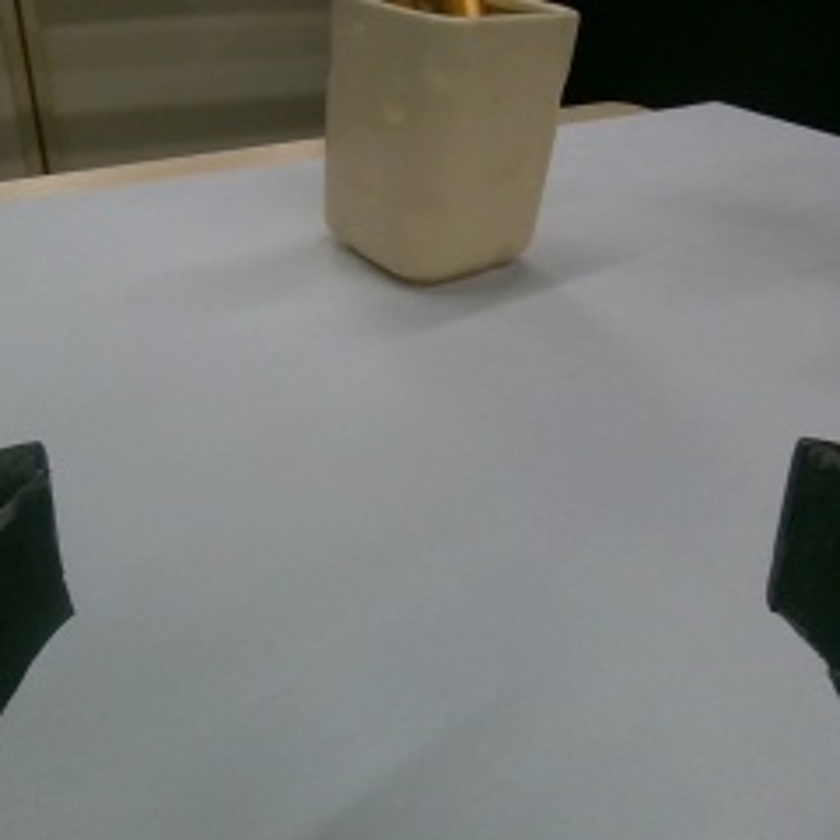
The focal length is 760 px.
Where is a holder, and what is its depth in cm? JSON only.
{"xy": [446, 134], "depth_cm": 29.4}
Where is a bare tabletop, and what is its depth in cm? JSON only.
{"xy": [299, 488], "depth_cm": 22.8}
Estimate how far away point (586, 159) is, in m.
0.505
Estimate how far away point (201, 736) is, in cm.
16.3
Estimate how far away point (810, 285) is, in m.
0.368
